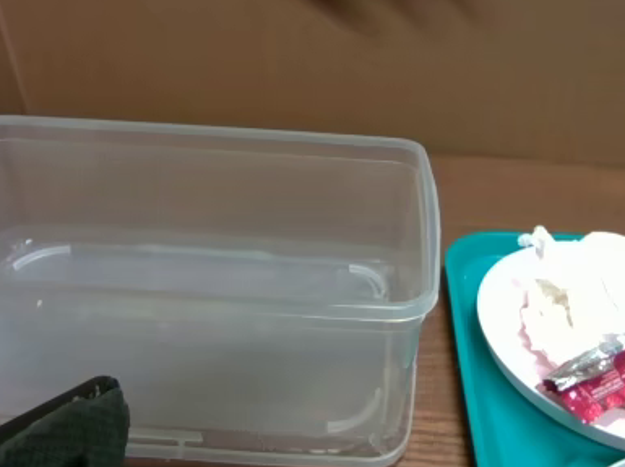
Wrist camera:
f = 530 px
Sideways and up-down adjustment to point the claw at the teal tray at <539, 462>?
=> right: 82 mm, down: 159 mm
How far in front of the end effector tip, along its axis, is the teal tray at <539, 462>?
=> 118 mm
